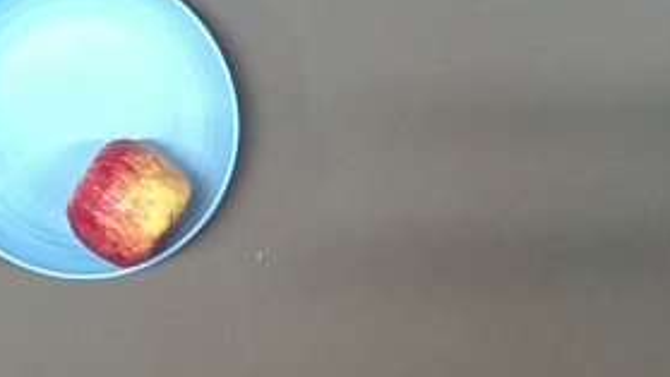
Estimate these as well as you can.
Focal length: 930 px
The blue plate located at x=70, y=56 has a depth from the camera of 58.5 centimetres.
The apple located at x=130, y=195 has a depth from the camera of 53.5 centimetres.
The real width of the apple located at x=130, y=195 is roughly 5.9 centimetres.
